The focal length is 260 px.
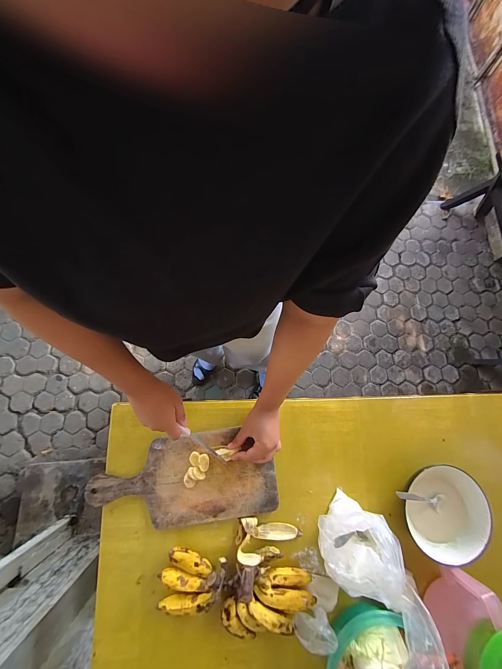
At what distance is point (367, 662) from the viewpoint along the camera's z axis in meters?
0.43

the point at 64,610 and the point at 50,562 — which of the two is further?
the point at 50,562

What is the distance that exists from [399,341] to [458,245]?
0.80m

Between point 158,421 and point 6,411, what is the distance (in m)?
1.37

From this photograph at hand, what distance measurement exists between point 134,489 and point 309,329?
0.47 m

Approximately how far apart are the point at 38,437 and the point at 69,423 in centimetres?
14.6

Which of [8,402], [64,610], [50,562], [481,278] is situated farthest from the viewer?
[481,278]

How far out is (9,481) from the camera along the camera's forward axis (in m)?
1.23

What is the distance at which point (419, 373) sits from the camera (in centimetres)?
146.4

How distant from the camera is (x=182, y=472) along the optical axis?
0.54m

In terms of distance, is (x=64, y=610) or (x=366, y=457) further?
(x=64, y=610)

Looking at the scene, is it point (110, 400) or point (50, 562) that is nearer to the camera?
point (50, 562)

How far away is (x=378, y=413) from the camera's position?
61.5 centimetres

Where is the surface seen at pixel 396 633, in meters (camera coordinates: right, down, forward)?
(0.256, 0.525, 0.465)

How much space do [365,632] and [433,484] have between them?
0.964 ft

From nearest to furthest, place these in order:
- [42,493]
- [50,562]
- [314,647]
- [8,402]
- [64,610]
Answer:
[314,647] < [64,610] < [50,562] < [42,493] < [8,402]

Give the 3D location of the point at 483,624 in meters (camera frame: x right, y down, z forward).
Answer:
(0.384, 0.480, 0.437)

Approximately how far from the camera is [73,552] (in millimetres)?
1002

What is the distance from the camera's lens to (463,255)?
1686 millimetres

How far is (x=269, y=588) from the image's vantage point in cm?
48.2

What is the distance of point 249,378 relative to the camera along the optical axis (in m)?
1.40

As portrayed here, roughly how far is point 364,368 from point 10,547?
185.4 centimetres

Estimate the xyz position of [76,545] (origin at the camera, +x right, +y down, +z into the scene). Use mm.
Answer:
(-694, 838, 1053)
